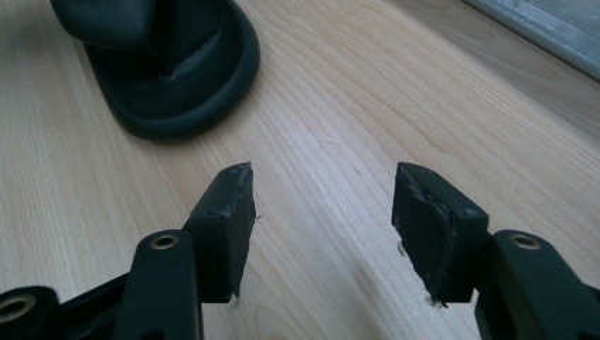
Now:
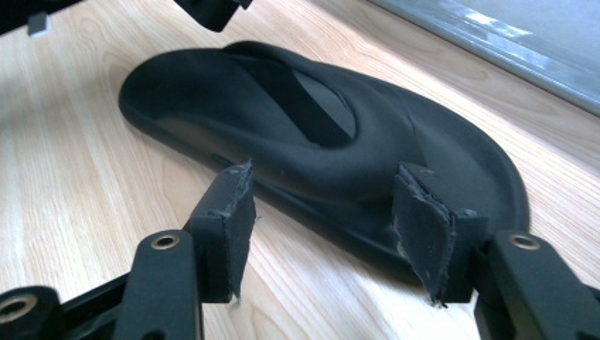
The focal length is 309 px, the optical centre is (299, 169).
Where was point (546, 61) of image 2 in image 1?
[557, 23]
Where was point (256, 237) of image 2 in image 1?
hidden
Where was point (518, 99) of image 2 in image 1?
[521, 62]
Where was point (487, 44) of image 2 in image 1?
[498, 2]
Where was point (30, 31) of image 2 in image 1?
out of view
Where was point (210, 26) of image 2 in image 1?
moved
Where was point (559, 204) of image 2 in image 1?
[548, 168]
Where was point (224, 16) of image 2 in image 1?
moved
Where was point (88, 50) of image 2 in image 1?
out of view
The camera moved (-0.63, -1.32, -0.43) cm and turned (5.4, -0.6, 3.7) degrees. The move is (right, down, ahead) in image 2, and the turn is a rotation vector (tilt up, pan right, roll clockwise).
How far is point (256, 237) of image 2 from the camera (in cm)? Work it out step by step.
Match in image 1: hidden, so can't triangulate
Depth by eye: about 18.0 cm
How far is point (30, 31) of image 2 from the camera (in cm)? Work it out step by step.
Match in image 1: out of view, so can't triangulate
Depth by eye: about 35.8 cm
